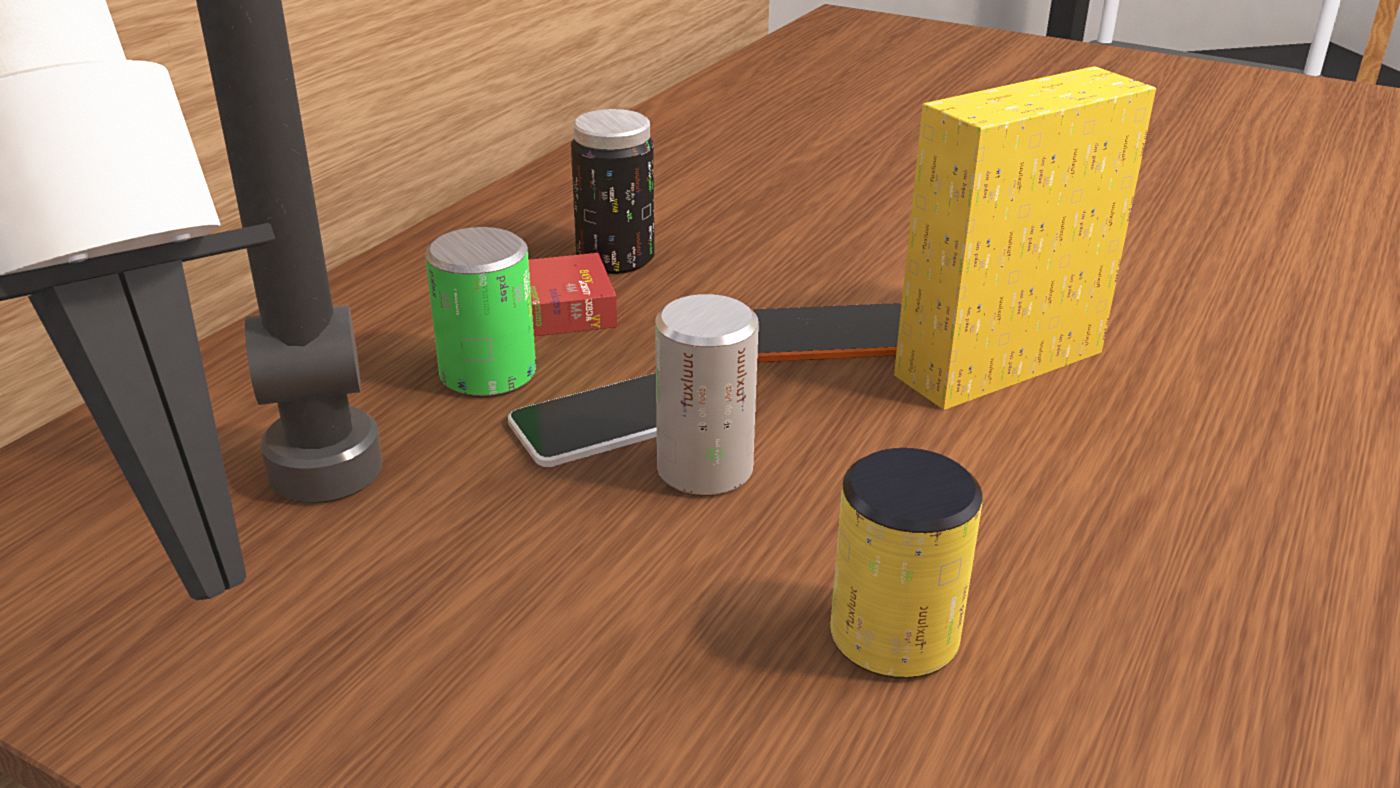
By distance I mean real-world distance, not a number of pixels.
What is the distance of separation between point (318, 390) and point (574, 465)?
17.9 centimetres

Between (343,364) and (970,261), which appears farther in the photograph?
(970,261)

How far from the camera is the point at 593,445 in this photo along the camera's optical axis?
86.8 centimetres

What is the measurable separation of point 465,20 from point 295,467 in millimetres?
704

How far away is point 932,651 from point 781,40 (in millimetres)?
1243

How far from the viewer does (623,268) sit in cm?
110.7

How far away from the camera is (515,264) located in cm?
89.1

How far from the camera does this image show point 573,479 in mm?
847

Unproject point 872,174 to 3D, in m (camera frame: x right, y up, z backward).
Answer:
(0.184, 0.234, -1.322)

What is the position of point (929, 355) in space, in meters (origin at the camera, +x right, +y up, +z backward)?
(0.170, 0.029, -0.922)

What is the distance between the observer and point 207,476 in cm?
37.2

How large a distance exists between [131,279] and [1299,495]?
29.57 inches

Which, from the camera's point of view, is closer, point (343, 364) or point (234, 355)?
point (343, 364)

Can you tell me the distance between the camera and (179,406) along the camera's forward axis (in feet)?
1.20

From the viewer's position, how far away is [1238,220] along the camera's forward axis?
48.29 inches

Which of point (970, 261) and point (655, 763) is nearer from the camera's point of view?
point (655, 763)

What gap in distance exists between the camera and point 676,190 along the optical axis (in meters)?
1.28
